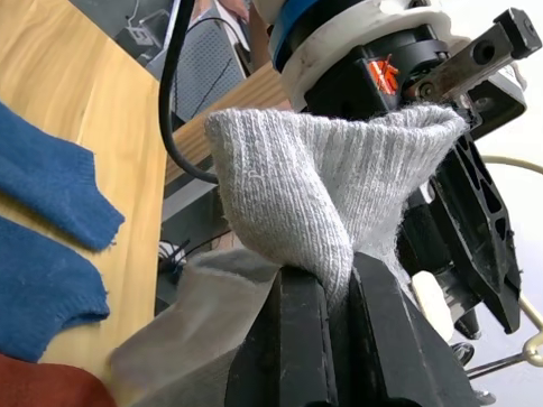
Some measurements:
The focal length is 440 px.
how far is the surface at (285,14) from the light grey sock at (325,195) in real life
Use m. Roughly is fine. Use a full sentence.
The estimated distance from the surface at (285,14) to the light grey sock at (325,195) is 0.10 m.

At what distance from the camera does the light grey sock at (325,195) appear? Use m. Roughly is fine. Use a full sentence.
The distance from the camera to the light grey sock at (325,195) is 0.09 m.

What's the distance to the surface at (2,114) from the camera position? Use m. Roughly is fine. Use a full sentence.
The depth of the surface at (2,114) is 0.34 m.

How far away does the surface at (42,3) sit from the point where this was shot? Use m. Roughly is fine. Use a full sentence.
The estimated depth of the surface at (42,3) from the camera is 0.47 m.

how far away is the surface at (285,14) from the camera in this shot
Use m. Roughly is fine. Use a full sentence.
Judging by eye, the surface at (285,14) is 0.16 m from the camera.

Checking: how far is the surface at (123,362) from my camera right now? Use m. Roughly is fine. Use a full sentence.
The estimated depth of the surface at (123,362) from the camera is 0.30 m.

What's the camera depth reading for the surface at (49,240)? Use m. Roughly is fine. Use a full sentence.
The surface at (49,240) sits 0.32 m from the camera.

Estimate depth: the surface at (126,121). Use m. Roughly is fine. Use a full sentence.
From where the picture was taken, the surface at (126,121) is about 0.48 m away.

